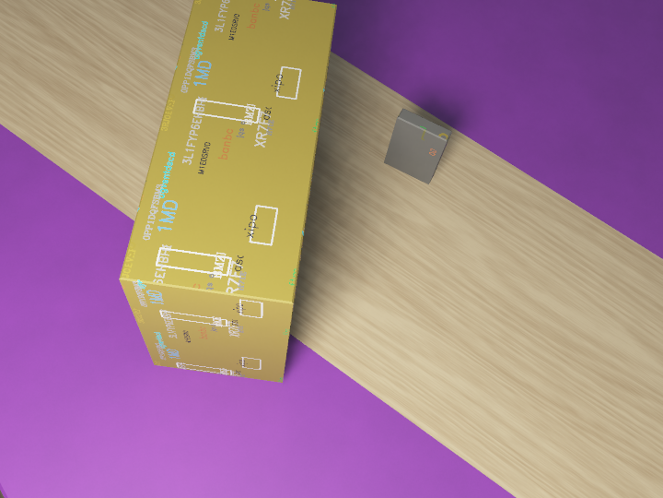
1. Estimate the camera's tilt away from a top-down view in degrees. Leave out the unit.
27
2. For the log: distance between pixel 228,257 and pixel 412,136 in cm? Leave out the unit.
20.1
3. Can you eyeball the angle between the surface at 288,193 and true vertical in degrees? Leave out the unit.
90
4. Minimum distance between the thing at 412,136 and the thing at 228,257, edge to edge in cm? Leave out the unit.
5.0
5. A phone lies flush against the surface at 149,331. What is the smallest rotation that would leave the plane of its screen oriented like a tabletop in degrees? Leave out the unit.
90
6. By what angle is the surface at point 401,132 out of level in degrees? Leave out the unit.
90
